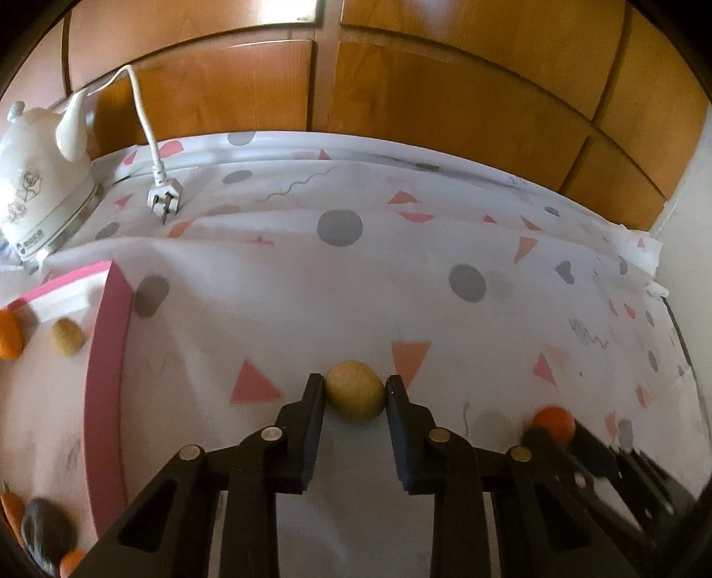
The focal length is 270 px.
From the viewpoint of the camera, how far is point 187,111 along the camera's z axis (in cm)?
21.6

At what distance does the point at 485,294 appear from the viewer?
18.4 cm

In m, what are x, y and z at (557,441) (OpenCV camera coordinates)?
(0.113, 0.073, 0.107)

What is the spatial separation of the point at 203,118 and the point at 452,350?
35.5 cm

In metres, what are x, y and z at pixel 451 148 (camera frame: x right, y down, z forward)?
(0.123, -0.201, 0.283)

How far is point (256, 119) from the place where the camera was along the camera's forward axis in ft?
0.81

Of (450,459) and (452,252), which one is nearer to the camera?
(450,459)

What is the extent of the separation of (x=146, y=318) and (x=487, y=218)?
0.987 ft

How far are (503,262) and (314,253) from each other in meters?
0.15

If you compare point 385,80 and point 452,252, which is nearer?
point 452,252

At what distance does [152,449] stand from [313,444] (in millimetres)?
85

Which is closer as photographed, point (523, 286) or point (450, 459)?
point (450, 459)

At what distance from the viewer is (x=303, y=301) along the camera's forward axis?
155 mm

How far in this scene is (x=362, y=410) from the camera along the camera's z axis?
10.7 cm

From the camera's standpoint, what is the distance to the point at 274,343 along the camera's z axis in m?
0.14

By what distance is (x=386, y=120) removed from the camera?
259 mm

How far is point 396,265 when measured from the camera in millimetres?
183
